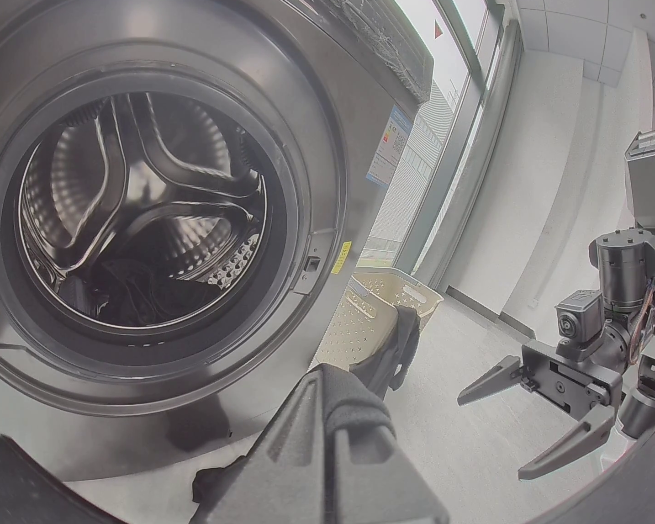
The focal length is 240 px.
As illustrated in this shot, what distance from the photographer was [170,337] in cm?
28.6

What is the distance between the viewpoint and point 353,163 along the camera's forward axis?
283mm

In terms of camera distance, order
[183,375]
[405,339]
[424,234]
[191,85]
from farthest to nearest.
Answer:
1. [424,234]
2. [405,339]
3. [183,375]
4. [191,85]

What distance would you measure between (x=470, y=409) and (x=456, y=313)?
1.178 metres

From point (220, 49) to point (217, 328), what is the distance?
0.319 metres

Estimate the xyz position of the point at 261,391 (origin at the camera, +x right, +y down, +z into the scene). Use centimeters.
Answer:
(-11.8, 23.6, 39.4)

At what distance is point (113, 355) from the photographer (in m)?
0.209

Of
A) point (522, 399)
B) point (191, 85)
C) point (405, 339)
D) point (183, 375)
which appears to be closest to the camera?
point (191, 85)

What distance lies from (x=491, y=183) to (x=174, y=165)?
2357 millimetres

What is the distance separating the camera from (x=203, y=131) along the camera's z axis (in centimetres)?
38.7

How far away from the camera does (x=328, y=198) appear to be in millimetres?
291

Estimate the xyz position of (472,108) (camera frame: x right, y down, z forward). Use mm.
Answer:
(1236, -1279, 1583)

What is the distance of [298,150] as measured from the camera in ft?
0.762

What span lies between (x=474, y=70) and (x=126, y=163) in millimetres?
2450

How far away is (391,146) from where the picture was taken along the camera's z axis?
0.315 m

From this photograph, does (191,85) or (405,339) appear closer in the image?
(191,85)

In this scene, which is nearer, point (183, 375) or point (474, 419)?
point (183, 375)

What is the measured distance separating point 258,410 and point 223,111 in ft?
1.645

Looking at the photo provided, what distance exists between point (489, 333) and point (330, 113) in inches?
85.18

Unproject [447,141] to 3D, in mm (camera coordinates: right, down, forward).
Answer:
(967, -952, 1649)

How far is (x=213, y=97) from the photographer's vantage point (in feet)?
0.494

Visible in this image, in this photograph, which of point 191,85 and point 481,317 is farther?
point 481,317

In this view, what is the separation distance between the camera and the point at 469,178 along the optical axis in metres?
1.728
